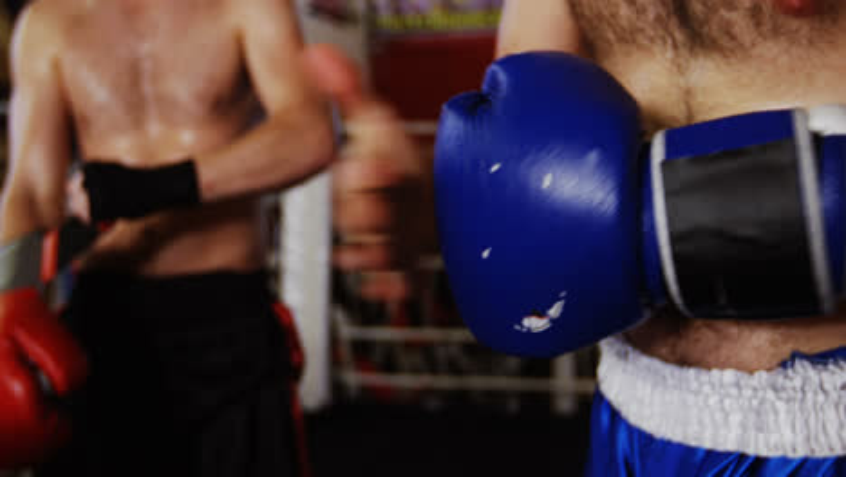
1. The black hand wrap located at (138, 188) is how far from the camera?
approx. 913 mm
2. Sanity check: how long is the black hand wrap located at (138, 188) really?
approx. 109 mm
